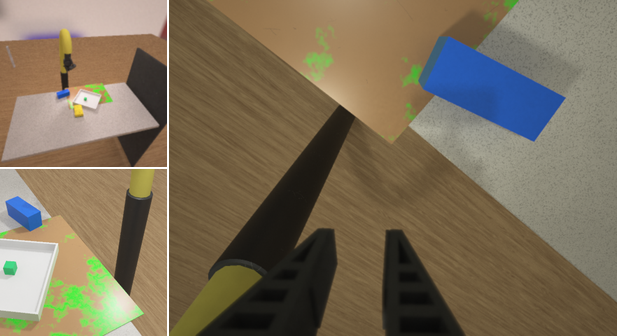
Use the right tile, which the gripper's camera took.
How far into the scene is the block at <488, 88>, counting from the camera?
From the lens, the block at <488, 88> is about 22.6 centimeters away.
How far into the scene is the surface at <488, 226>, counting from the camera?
From the lens, the surface at <488, 226> is about 147.9 centimeters away.
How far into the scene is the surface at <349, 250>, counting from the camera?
From the lens, the surface at <349, 250> is about 155.3 centimeters away.
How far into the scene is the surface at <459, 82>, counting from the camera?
From the lens, the surface at <459, 82> is about 22.4 centimeters away.
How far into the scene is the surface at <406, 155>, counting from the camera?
From the lens, the surface at <406, 155> is about 129.3 centimeters away.
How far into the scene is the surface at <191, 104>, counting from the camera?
From the lens, the surface at <191, 104> is about 118.4 centimeters away.
